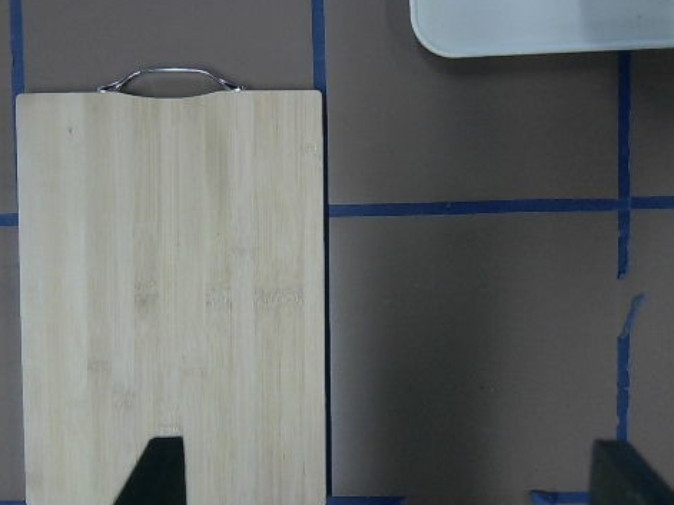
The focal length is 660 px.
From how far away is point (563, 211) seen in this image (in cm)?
52.6

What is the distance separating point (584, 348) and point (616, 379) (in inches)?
1.39

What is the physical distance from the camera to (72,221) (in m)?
0.522

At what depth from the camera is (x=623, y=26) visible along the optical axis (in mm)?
517

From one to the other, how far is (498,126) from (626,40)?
11.7 cm

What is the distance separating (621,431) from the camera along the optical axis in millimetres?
537

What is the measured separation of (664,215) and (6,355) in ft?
1.765

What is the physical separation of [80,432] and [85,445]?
0.43 inches

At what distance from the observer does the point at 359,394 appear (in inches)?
21.23

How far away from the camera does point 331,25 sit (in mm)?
520

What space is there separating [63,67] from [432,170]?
1.004ft

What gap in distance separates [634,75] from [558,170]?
95 mm

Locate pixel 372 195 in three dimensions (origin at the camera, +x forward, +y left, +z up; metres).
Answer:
(0.529, -0.028, 0.046)

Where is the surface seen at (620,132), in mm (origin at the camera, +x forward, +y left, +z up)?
(522, -221, 94)

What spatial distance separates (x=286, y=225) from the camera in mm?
521

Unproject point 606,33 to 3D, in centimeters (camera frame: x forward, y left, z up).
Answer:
(51.7, -20.9, 17.1)

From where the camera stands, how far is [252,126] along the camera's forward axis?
517mm

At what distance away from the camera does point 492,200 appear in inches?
20.76
